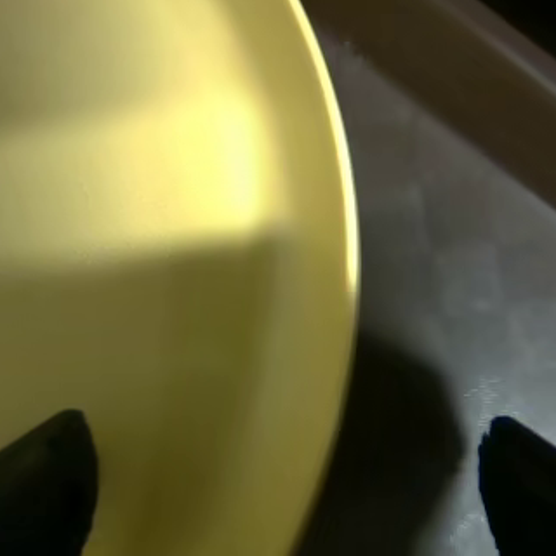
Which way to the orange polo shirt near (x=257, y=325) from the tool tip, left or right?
I don't see any orange polo shirt in this image.

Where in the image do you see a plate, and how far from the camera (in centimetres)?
(x=23, y=191), 10.3 cm

